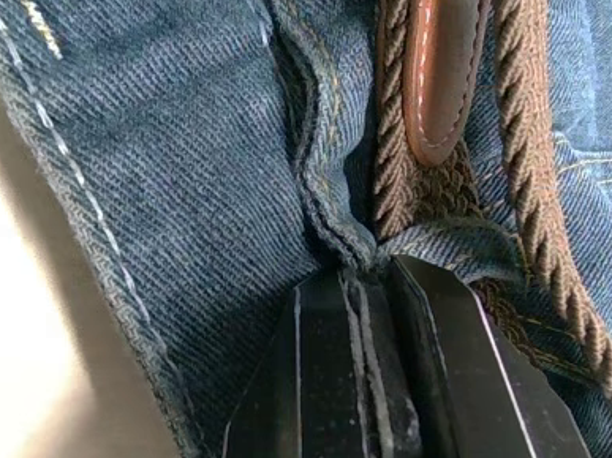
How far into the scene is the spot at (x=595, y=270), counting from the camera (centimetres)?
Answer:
12.0
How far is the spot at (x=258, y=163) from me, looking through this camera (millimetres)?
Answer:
94
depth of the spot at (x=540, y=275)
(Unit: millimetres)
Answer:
95
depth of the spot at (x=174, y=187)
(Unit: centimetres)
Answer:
8.6
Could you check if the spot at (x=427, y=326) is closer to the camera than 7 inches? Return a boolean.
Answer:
True
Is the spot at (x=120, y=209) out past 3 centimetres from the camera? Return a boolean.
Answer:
True
